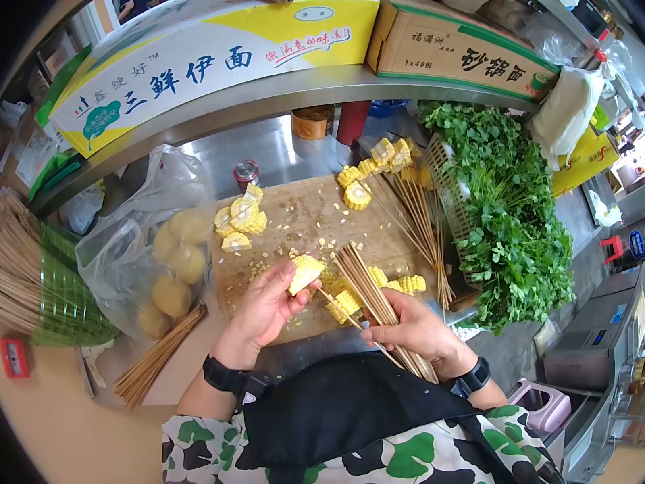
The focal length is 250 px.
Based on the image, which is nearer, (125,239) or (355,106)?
(125,239)

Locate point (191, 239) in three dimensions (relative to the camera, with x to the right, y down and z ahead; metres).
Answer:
(-0.252, -0.007, 0.431)

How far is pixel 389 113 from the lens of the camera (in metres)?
0.70

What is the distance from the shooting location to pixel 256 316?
0.28 meters

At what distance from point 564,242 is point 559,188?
0.889 feet

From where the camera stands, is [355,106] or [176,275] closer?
[176,275]

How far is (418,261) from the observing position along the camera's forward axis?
52.4 cm

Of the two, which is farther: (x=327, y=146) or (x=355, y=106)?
(x=327, y=146)

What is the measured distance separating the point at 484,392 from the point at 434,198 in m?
0.45

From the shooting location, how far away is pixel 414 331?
0.26 metres

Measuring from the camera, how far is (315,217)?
1.758 feet

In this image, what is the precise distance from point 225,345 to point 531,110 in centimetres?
88.1

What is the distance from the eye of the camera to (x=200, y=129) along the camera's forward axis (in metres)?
0.34

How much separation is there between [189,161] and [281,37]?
0.775 feet

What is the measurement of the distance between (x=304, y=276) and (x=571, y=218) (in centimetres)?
123.2

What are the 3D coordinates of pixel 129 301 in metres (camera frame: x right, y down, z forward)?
(-0.376, 0.110, 0.359)

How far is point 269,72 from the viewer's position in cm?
30.6

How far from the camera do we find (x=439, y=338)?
248 mm

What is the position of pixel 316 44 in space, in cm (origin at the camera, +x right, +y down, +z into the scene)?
(-1.6, -29.1, 28.0)

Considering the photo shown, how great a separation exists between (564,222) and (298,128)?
3.874 ft

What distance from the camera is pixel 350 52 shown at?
12.27 inches
